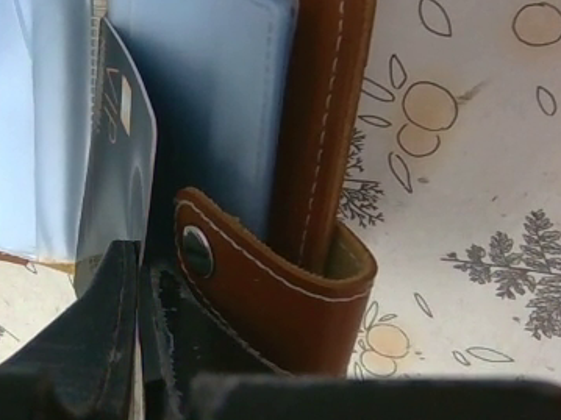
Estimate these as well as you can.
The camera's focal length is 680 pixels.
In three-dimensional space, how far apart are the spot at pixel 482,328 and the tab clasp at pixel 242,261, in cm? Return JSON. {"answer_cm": 7.7}
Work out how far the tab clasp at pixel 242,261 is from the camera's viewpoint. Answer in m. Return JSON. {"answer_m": 0.107}
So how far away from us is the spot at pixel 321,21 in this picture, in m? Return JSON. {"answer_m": 0.096}
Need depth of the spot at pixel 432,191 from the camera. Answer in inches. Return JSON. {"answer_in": 6.0}
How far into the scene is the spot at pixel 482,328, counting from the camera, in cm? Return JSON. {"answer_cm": 16.3}
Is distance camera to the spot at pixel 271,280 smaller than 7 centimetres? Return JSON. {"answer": false}
